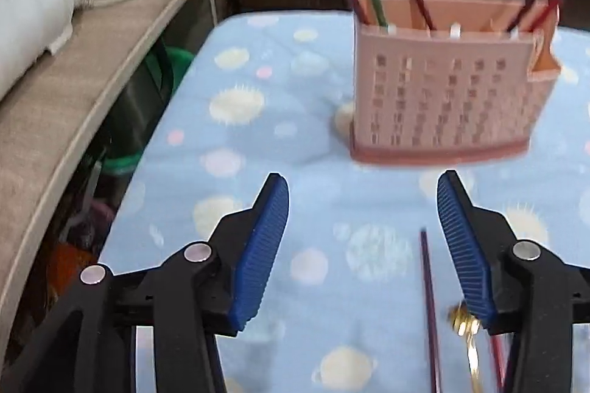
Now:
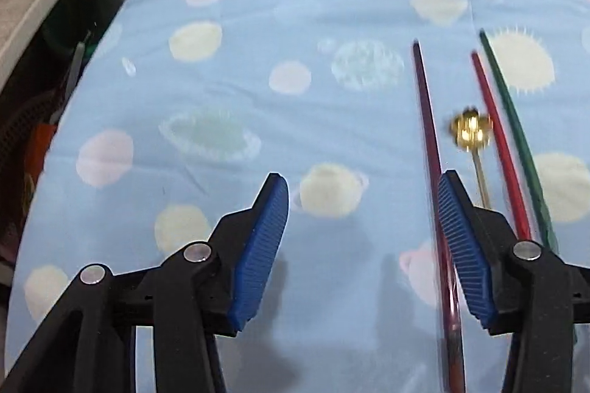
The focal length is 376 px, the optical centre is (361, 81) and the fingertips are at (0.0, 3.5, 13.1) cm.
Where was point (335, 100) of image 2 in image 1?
[349, 289]
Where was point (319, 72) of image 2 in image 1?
[335, 261]
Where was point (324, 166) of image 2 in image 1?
[341, 350]
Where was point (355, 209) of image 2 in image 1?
[365, 384]
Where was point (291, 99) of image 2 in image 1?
[311, 289]
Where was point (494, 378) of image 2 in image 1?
out of view
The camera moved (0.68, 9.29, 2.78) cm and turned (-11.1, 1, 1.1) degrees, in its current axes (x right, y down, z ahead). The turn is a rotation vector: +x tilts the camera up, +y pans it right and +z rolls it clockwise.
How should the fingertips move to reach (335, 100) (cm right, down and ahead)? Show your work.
Match in image 1: (349, 289)
Lens distortion: too large to triangulate
Estimated depth ≈ 24.7 cm
Right of the camera = (x − centre x) × depth ÷ focal length = (335 − 361) × 24.7 ÷ 376 = -1.7 cm
Down from the camera = (y − centre y) × depth ÷ focal length = (100 − 81) × 24.7 ÷ 376 = 1.2 cm
From the fingertips = (right, down, depth) − fingertips = (-1.7, 1.2, 24.7) − (0.0, 3.5, 13.1) = (-1.7, -2.3, 11.6) cm
Would closing now pinch that exact spot? no
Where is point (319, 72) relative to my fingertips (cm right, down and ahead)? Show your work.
Match in image 1: (335, 261)
Lens distortion: too large to triangulate
Estimated depth ≈ 26.2 cm
Right of the camera = (x − centre x) × depth ÷ focal length = (319 − 361) × 26.2 ÷ 376 = -2.9 cm
Down from the camera = (y − centre y) × depth ÷ focal length = (72 − 81) × 26.2 ÷ 376 = -0.6 cm
From the fingertips = (right, down, depth) − fingertips = (-2.9, -0.6, 26.2) − (0.0, 3.5, 13.1) = (-2.9, -4.1, 13.1) cm
Would closing now pinch that exact spot? no
